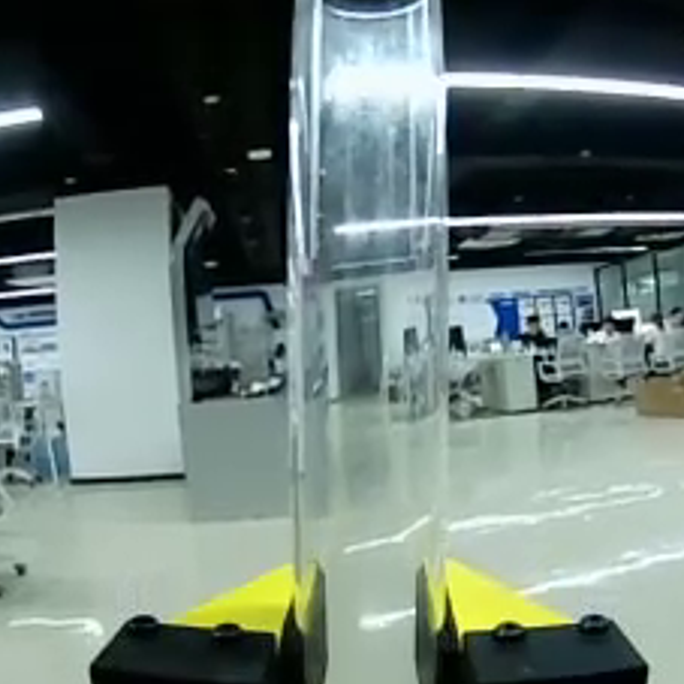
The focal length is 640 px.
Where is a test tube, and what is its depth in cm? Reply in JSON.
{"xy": [363, 125], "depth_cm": 8.8}
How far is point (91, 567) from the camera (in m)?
2.694
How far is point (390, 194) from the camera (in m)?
0.088
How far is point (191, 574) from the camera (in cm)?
266.9
